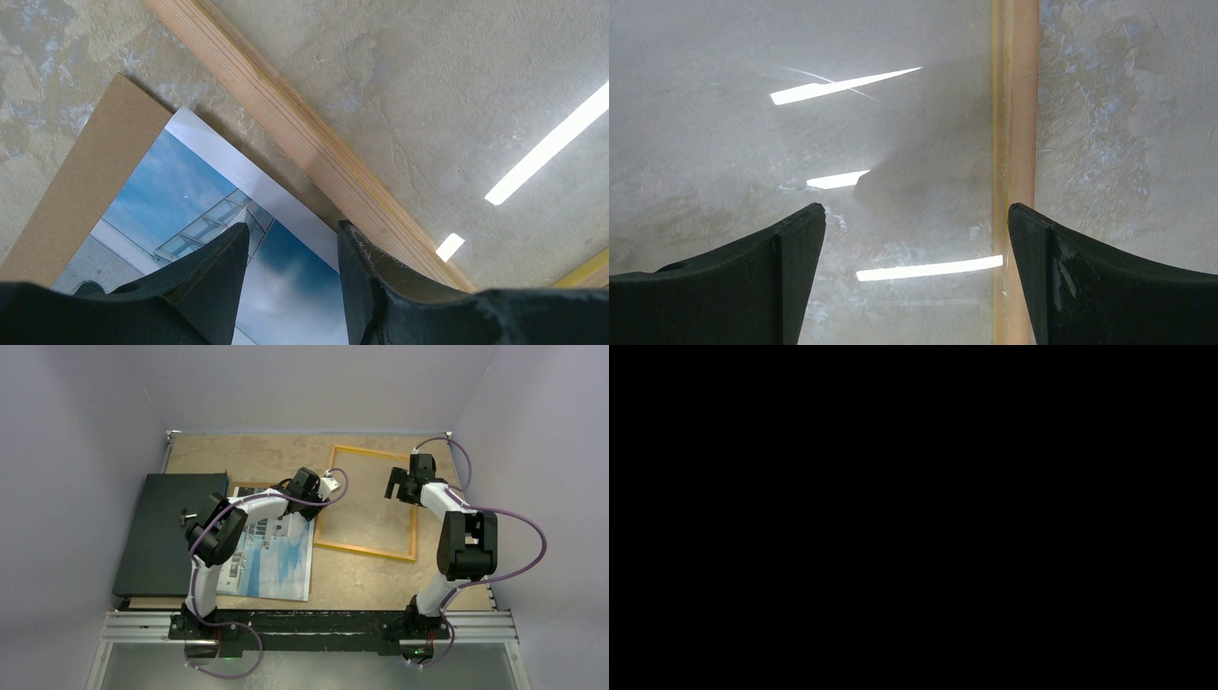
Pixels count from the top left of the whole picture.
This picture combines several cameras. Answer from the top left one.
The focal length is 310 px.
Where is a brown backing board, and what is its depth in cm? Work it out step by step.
Location: (93, 194)
Edges: (55, 174), (108, 206)
Apparent size = √((108 - 55)² + (206 - 174)²) = 62 px
Physical size ≈ 3.3 cm
Distance = focal length · physical size / apparent size = 310 · 3.3 / 62 = 16.5 cm
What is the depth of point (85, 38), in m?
0.15
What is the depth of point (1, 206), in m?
0.17
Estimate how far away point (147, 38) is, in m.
0.15
